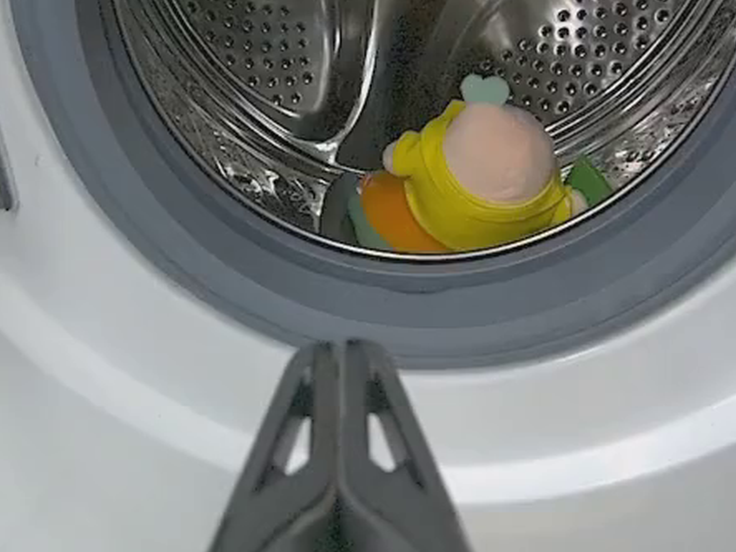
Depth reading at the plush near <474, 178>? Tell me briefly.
From the lens, the plush near <474, 178> is about 52.2 centimeters away.

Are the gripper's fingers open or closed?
Closed, or nearly so

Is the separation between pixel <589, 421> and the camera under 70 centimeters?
yes

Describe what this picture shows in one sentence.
A grey gripper points toward the round opening of a white front-loading washing machine, where a soft toy with a yellow top lies in the metal drum.

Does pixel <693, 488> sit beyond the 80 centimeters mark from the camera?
no

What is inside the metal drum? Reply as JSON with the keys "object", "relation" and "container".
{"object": "soft toy", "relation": "in", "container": "washing machine drum"}

